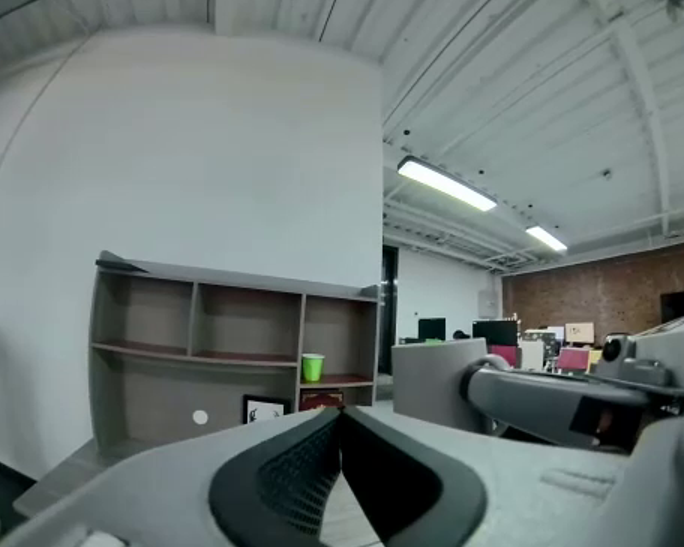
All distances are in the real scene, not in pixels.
I'm wondering how far the point at column 309, row 231 is from the point at column 231, row 99. Roughly 73.8 cm in a straight line.
Compared with the point at column 231, row 99, is the point at column 512, row 120 closer to the camera? True or false? False.
Determine whether the point at column 485, row 325 is positioned farther from the camera than the point at column 336, row 324. True or false? True.
From the camera's point of view, is the point at column 338, row 318 or the point at column 246, row 379 farther away? The point at column 338, row 318 is further away.
Estimate the distance from the camera to the point at column 309, row 231. The depth is 84.3 cm.
